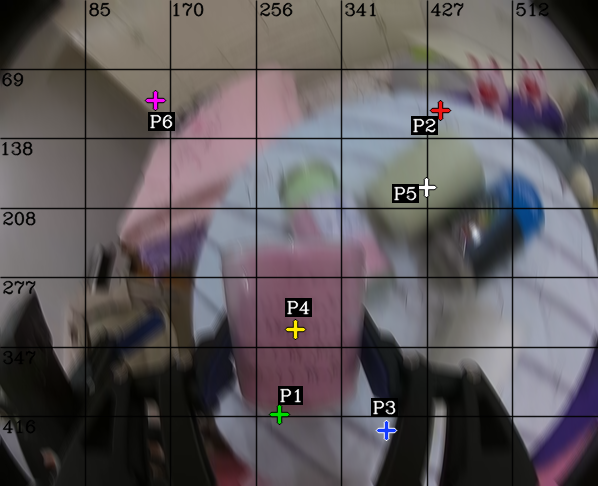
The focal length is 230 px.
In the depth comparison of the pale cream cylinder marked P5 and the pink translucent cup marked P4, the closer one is the pink translucent cup.
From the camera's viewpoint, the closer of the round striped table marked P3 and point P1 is point P1.
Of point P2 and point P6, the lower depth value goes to point P2.
